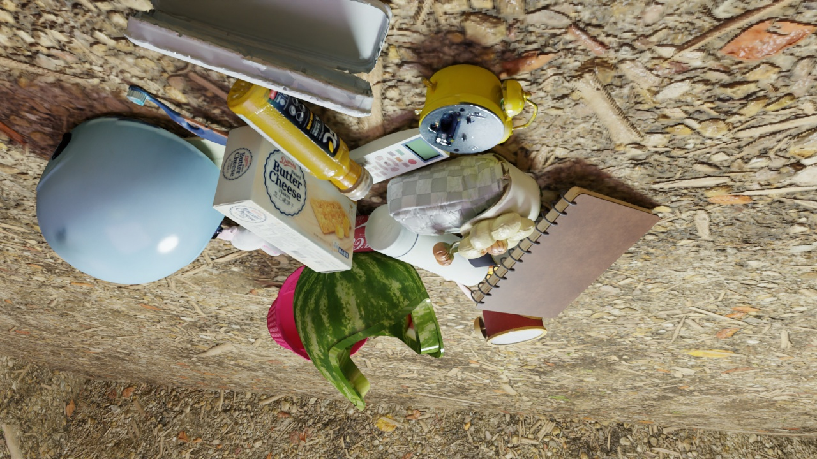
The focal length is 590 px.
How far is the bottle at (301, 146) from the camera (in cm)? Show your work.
Opposite edges: (234, 82), (370, 190)
Real size parallel to the image plane ≈ 18.8 cm
Size in the image = sqrt((370 - 234)^2 + (190 - 82)^2) = 174 px
Depth = focal length * real size / size in the image = 590 * 18.8 / 174 = 63.7 cm
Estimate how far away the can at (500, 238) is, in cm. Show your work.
Opposite edges: (457, 247), (534, 224)
Real size parallel to the image plane ≈ 11.6 cm
Size in the image = sqrt((534 - 457)^2 + (247 - 224)^2) = 80 px
Depth = focal length * real size / size in the image = 590 * 11.6 / 80 = 85.5 cm
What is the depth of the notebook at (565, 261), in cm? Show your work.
Opposite edges: (476, 307), (659, 218)
Real size parallel to the image plane ≈ 27.2 cm
Size in the image = sqrt((659 - 476)^2 + (307 - 218)^2) = 203 px
Depth = focal length * real size / size in the image = 590 * 27.2 / 203 = 79.1 cm
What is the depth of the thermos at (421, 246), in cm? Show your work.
Opposite edges: (367, 221), (486, 275)
Real size parallel to the image plane ≈ 19.0 cm
Size in the image = sqrt((486 - 367)^2 + (275 - 221)^2) = 131 px
Depth = focal length * real size / size in the image = 590 * 19.0 / 131 = 85.6 cm
